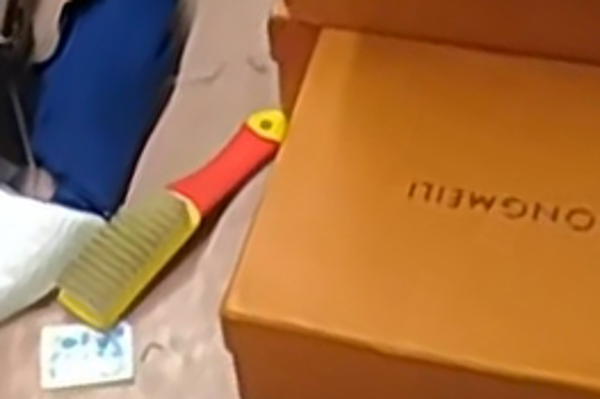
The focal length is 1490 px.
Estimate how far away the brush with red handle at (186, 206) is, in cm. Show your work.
Endpoints: (268, 109), (71, 319)
Real span ~ 14.9 cm
Apparent span = sqrt((268 - 71)**2 + (319 - 109)**2) = 288 px
Distance from the camera = focal length * real span / apparent span = 1490 * 14.9 / 288 = 77.1 cm
